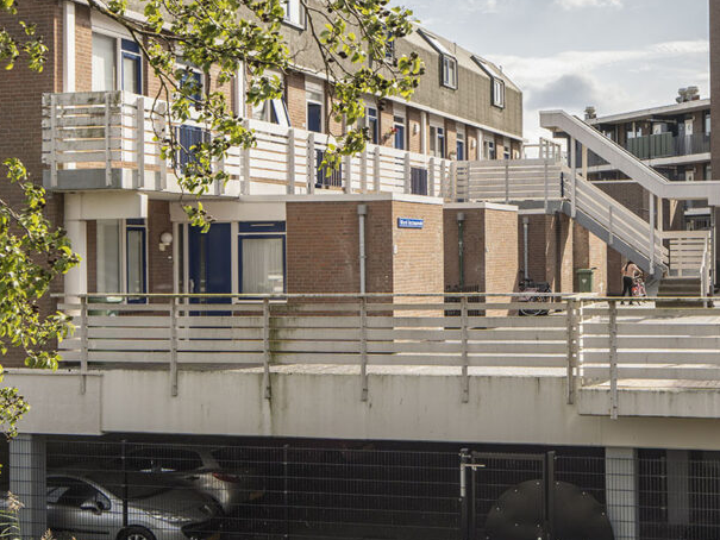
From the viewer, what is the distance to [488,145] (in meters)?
36.2

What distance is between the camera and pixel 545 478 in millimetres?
12326

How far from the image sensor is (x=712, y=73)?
154 feet

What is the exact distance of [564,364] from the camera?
43.7ft

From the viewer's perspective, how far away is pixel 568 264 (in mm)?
28484

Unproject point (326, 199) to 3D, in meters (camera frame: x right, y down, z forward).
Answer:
(-0.51, -1.15, 18.87)

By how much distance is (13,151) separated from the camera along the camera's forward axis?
17.7m

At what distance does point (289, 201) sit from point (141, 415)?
5506mm

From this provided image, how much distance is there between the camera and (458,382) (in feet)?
42.8

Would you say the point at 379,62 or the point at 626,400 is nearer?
the point at 379,62

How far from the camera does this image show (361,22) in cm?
640

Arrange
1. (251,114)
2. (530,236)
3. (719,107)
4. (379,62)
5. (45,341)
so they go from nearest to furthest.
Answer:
(379,62) < (45,341) < (251,114) < (530,236) < (719,107)

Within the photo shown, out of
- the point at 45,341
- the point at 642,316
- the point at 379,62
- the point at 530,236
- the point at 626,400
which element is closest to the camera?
the point at 379,62

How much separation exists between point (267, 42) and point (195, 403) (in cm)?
828

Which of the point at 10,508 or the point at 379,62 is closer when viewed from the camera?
the point at 379,62

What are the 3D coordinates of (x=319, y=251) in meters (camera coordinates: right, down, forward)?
(-0.62, -0.30, 18.89)

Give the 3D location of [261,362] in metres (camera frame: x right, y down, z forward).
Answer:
(-1.17, 1.12, 14.41)

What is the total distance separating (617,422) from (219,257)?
935 cm

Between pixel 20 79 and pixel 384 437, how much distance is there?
801 centimetres

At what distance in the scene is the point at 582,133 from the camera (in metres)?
29.2

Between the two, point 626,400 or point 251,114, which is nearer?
point 626,400

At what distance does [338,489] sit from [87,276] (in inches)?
255

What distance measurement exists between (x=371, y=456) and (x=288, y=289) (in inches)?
190
